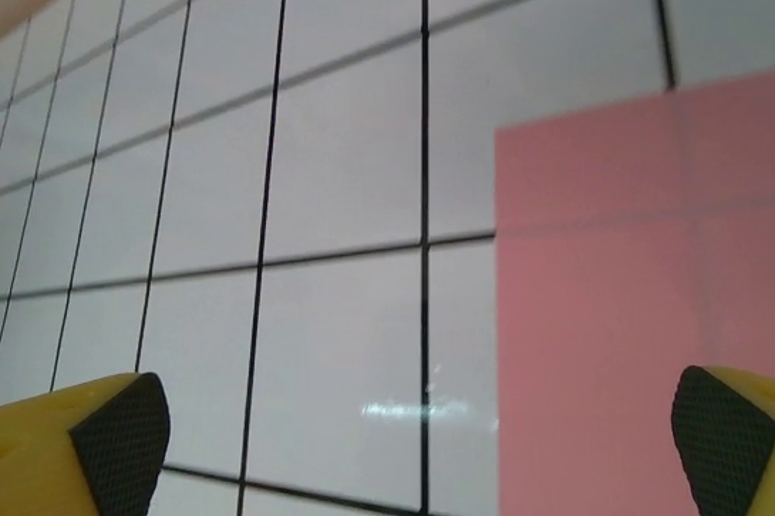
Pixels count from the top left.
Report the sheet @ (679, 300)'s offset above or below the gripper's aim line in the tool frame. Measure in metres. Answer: Down 0.034 m.
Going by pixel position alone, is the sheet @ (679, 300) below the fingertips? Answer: No.
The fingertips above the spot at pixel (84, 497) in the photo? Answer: Yes.
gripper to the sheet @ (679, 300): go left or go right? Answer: Right.
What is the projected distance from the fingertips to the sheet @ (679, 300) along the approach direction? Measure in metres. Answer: 0.071 m.
